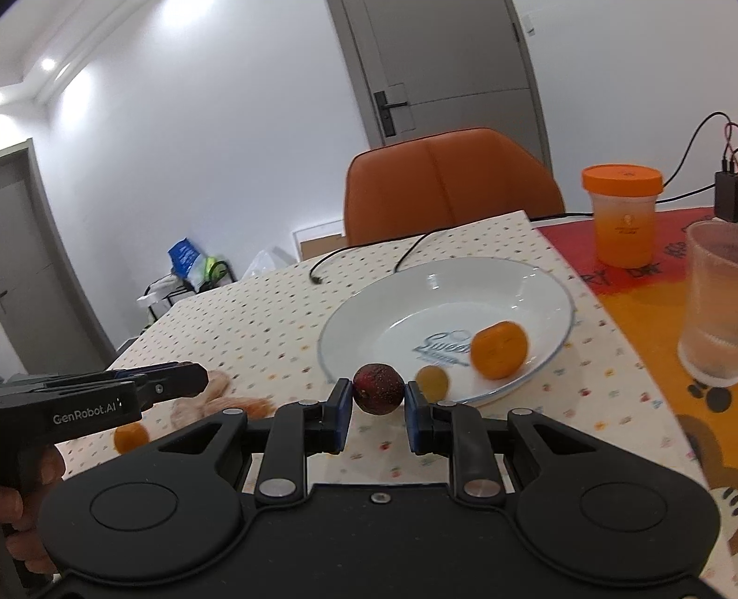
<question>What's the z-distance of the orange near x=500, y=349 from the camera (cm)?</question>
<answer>22.4 centimetres</answer>
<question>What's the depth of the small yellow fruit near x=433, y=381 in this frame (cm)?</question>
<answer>23.1 centimetres</answer>
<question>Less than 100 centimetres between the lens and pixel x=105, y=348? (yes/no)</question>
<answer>No</answer>
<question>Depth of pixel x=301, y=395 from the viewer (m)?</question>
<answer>0.294 metres</answer>
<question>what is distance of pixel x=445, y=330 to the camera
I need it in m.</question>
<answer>0.316 metres</answer>
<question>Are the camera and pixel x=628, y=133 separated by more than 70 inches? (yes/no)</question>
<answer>No</answer>
